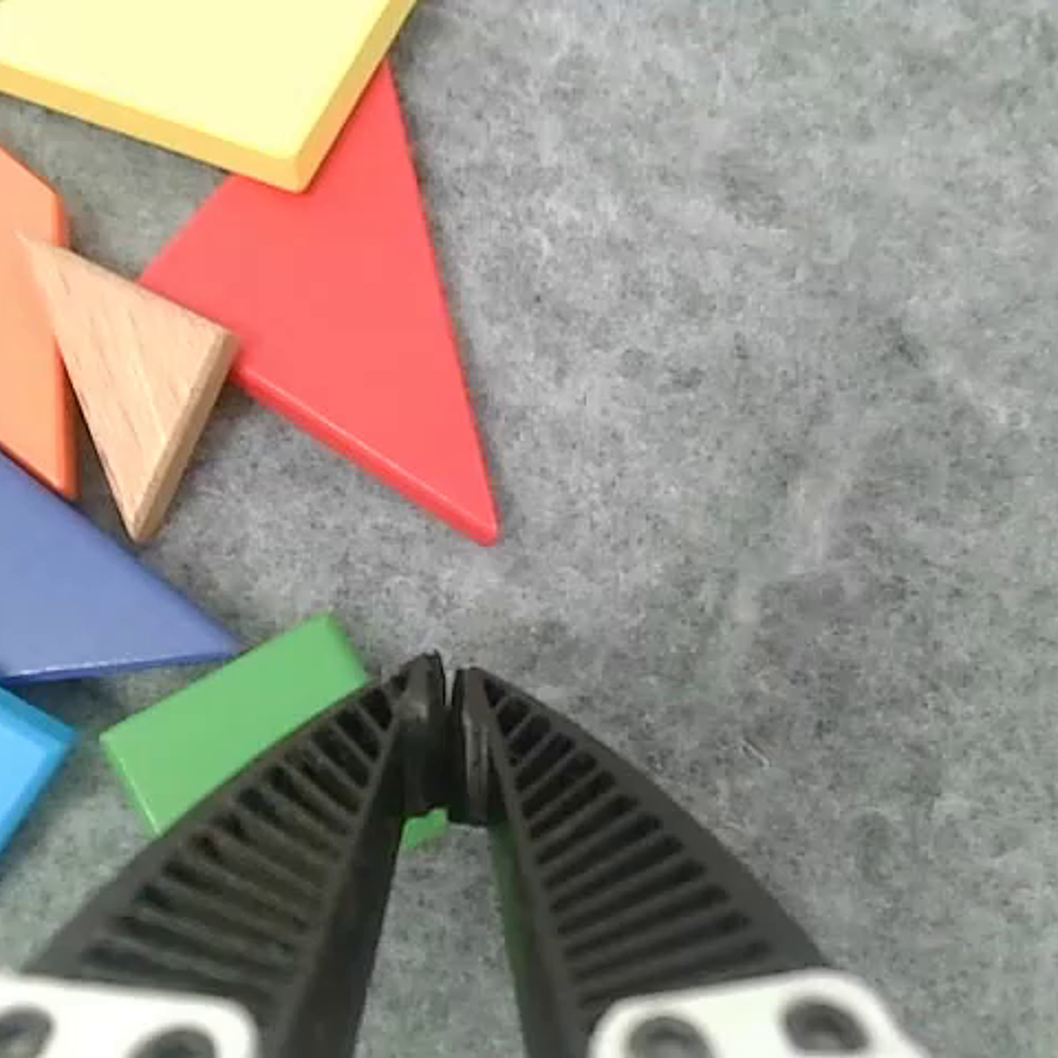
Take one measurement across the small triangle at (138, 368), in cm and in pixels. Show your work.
Real span ≈ 2.4 cm
Endpoints: (75, 392), (230, 334)
Span in the image = √((230 - 75)² + (392 - 334)²) = 165 px
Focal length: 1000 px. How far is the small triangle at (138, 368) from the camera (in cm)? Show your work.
Depth = focal length × real span / span in the image = 1000 × 2.4 / 165 = 14.5 cm
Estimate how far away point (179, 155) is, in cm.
16.6
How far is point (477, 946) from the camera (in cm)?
14.3
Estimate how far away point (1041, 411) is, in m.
0.172
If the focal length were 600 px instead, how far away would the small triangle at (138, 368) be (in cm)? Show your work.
Depth = focal length × real span / span in the image = 600 × 2.4 / 165 = 8.7 cm
